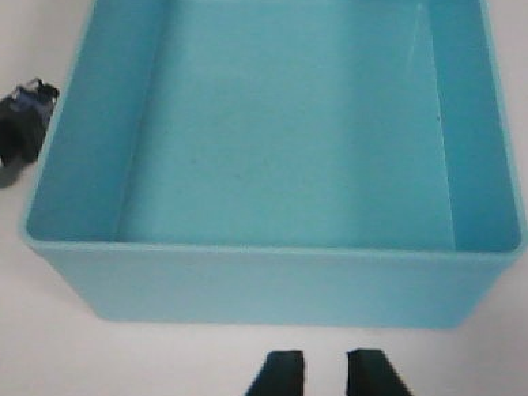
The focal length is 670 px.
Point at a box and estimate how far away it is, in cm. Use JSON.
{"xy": [276, 147], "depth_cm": 46.5}
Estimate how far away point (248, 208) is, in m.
0.437
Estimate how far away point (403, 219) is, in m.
0.437
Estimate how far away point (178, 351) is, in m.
0.388
